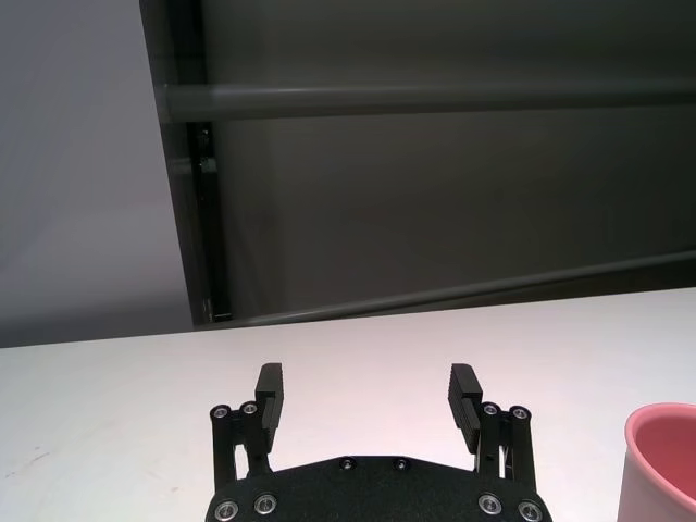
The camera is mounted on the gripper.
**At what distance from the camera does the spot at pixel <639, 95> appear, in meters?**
0.749 m

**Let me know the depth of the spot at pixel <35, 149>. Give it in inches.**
16.2 in

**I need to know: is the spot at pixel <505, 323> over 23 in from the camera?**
no

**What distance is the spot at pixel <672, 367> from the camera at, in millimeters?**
365 mm

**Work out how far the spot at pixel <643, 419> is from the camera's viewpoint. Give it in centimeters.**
18.9 cm

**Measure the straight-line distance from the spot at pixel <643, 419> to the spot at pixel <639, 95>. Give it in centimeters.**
77.4 cm

